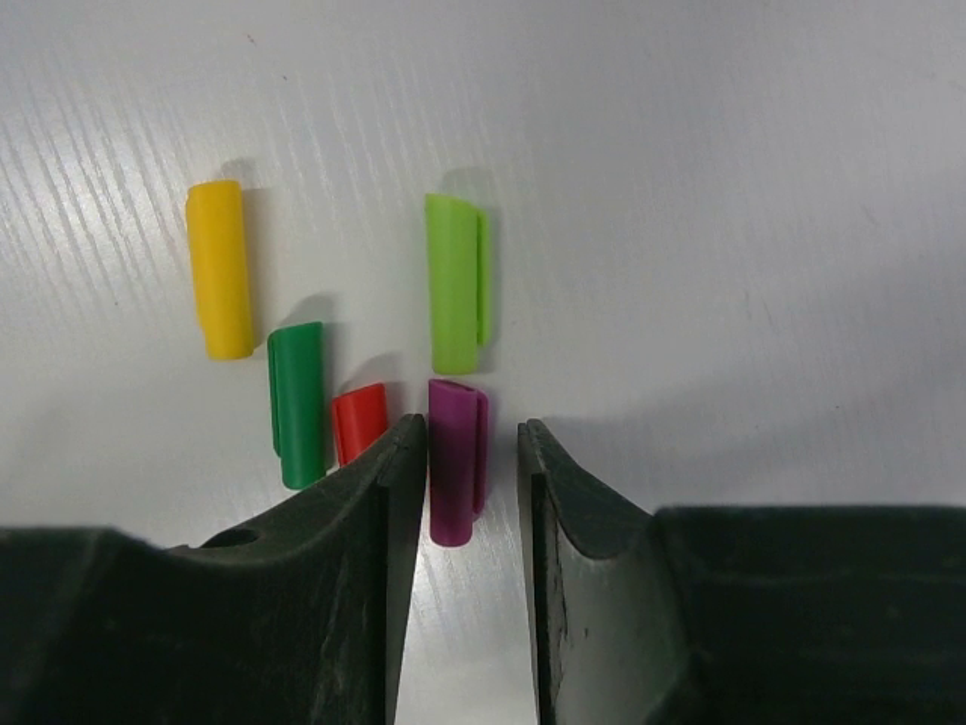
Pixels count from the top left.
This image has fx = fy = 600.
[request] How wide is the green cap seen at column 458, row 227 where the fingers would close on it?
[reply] 1.4 cm
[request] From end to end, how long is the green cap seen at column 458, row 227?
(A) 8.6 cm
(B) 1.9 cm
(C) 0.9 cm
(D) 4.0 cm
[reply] (D) 4.0 cm
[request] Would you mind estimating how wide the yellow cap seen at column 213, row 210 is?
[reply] 1.2 cm
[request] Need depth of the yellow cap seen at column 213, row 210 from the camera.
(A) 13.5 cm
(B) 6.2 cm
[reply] (A) 13.5 cm
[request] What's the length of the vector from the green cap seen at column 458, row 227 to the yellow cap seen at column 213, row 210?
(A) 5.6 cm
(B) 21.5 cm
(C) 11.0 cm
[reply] (A) 5.6 cm
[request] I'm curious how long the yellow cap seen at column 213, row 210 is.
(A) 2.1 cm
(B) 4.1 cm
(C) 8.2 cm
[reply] (B) 4.1 cm
